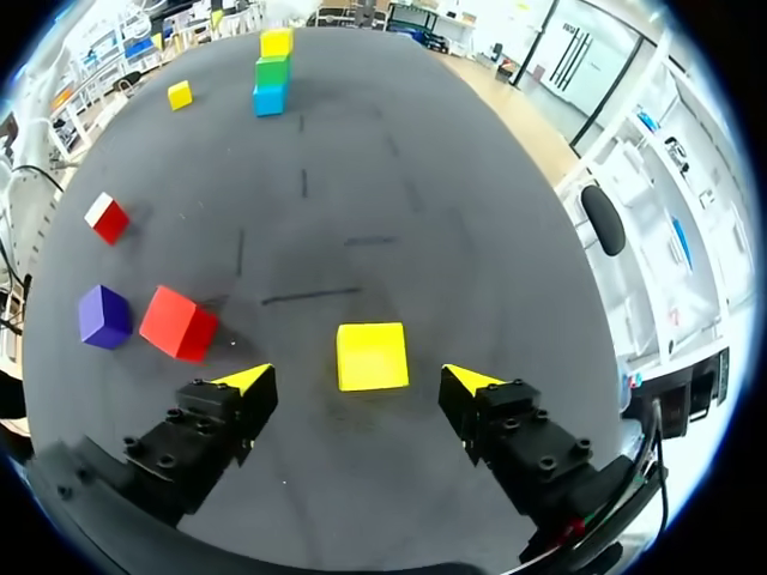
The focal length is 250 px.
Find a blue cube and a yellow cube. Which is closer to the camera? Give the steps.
Blue cube: at (267, 96), depth ≈ 19.1 cm
Yellow cube: at (368, 347), depth ≈ 11.5 cm
Compare the depths: 11.5 < 19.1
Closer: yellow cube
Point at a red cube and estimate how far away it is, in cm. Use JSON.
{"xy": [176, 326], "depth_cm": 9.7}
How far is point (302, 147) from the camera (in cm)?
19.7
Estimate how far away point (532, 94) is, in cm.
248.7
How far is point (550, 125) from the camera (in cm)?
229.0
